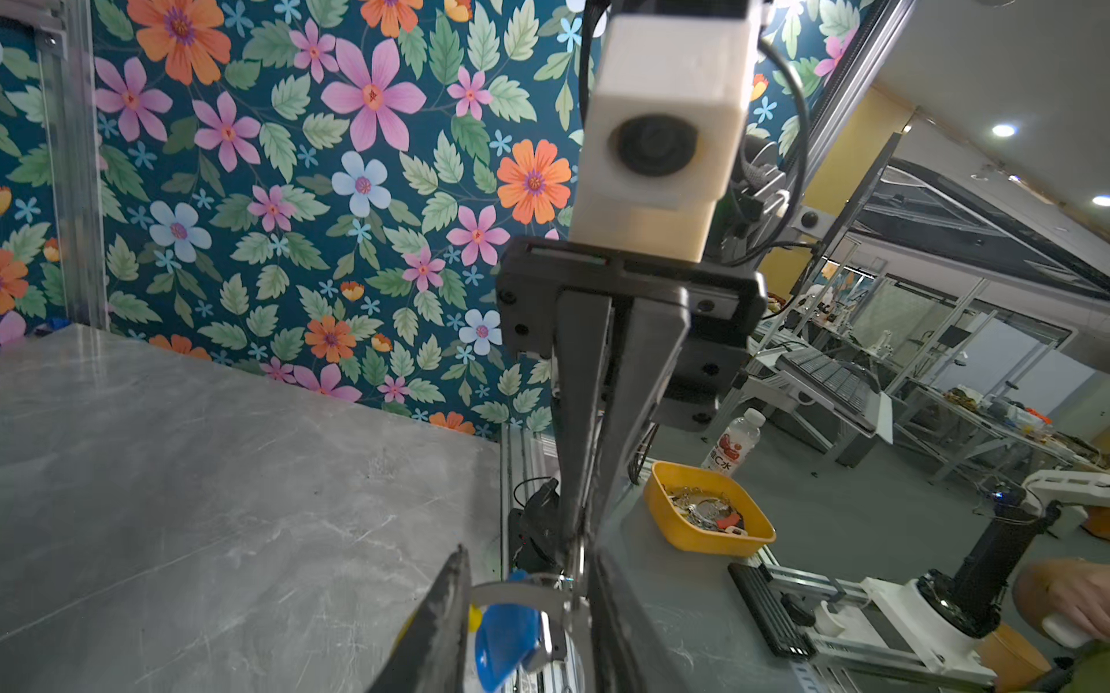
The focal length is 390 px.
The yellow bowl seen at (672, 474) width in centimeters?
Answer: 26.1
